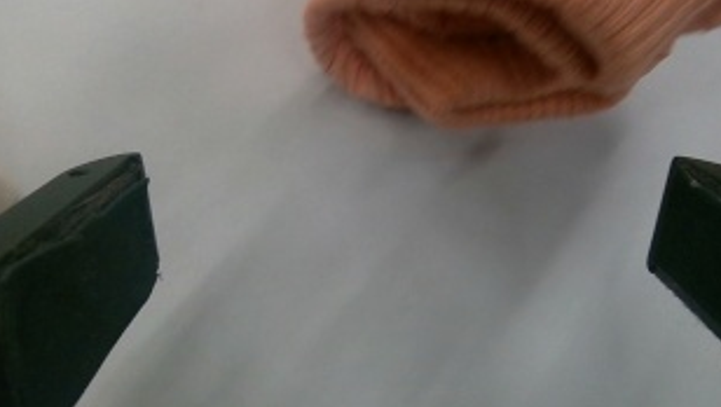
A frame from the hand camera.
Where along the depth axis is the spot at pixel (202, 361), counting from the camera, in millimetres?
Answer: 120 mm
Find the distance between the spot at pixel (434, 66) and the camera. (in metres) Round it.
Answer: 0.12 m
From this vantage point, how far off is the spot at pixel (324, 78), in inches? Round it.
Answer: 6 in
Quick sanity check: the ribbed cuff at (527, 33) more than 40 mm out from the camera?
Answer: Yep
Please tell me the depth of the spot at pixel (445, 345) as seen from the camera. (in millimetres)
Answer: 128 mm
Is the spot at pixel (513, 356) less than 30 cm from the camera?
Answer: Yep
